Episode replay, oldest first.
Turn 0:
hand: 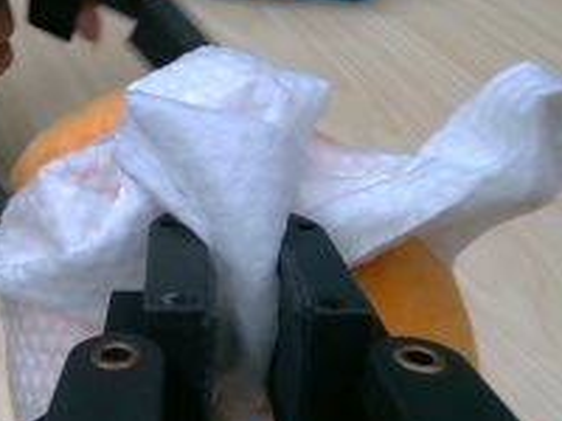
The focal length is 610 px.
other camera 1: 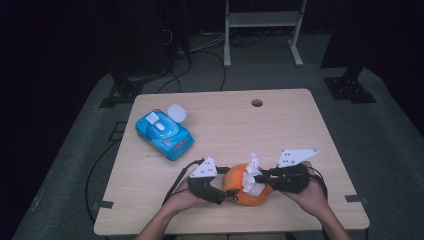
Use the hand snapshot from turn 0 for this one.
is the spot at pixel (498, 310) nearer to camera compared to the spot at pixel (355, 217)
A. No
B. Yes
A

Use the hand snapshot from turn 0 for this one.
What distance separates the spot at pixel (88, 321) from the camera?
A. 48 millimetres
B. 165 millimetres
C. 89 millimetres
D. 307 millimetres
C

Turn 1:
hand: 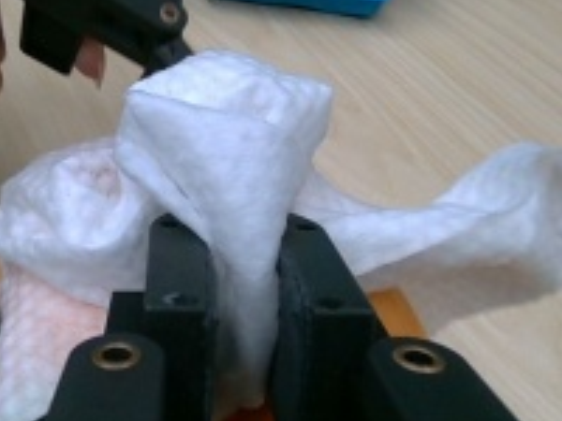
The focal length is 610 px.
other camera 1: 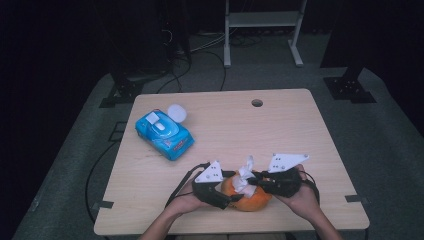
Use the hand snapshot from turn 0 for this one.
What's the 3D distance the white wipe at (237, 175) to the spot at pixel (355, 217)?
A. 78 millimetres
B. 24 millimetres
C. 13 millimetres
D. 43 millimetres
B

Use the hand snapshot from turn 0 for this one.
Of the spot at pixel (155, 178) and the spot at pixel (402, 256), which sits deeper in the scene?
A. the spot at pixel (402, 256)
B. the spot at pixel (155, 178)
A

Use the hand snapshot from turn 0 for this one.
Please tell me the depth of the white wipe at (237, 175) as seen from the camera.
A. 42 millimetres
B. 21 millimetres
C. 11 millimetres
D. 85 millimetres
D

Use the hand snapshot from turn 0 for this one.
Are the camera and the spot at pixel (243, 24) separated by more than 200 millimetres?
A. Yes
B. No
A

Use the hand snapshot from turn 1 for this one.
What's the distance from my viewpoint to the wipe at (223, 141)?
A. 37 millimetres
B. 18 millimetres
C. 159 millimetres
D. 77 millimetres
D

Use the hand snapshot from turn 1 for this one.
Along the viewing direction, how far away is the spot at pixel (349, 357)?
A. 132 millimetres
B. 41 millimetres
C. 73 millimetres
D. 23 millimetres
C

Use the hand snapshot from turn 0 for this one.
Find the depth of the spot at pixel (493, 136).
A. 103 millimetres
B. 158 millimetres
A

